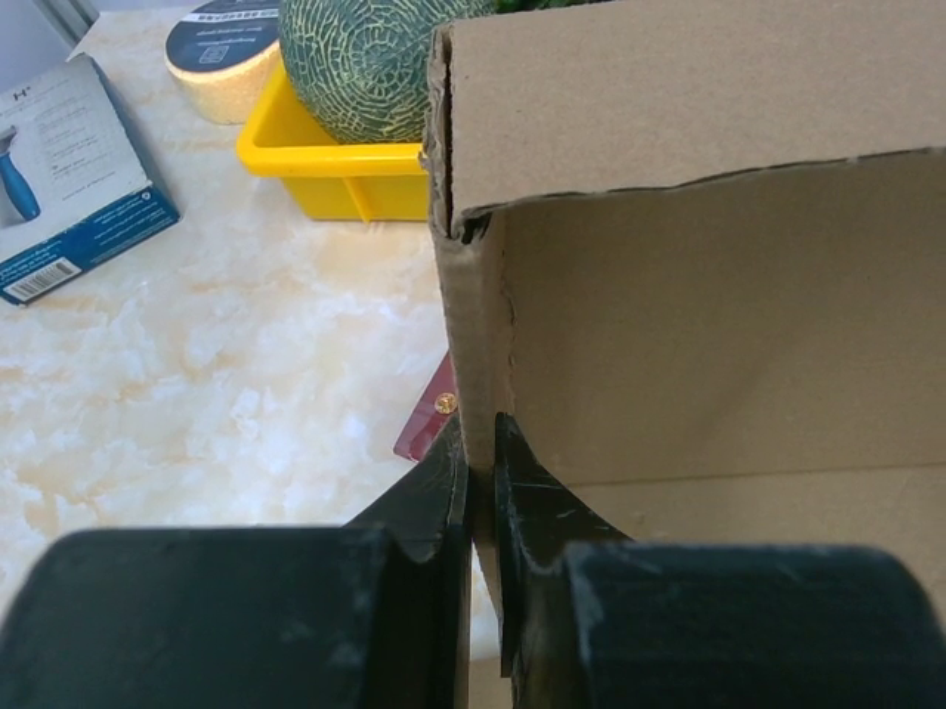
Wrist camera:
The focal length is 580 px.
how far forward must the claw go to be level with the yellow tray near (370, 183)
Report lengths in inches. Approx. 7.3 inches
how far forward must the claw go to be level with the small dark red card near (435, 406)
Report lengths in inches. Approx. 3.1 inches
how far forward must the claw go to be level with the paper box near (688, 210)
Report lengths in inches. Approx. 1.5 inches
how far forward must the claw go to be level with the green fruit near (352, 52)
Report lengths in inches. Approx. 8.2 inches
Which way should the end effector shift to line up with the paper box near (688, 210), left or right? Right
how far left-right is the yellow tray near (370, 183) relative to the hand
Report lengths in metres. Left by 0.062 metres
